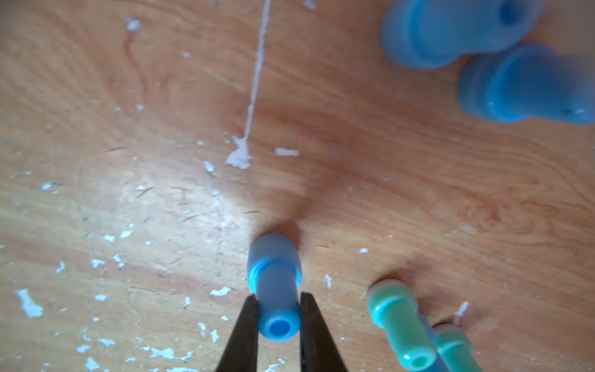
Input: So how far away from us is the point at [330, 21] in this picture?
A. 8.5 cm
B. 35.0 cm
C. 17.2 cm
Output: A. 8.5 cm
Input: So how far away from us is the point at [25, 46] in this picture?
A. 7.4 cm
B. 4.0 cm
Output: A. 7.4 cm
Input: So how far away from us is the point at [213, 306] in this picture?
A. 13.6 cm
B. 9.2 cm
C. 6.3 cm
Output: A. 13.6 cm
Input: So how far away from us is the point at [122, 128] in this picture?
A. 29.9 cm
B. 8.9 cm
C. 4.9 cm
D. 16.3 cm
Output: B. 8.9 cm
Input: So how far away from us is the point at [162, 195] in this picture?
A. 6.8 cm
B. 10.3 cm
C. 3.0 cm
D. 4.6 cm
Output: B. 10.3 cm
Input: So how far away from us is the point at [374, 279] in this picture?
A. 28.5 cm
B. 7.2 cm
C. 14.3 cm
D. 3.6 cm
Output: C. 14.3 cm
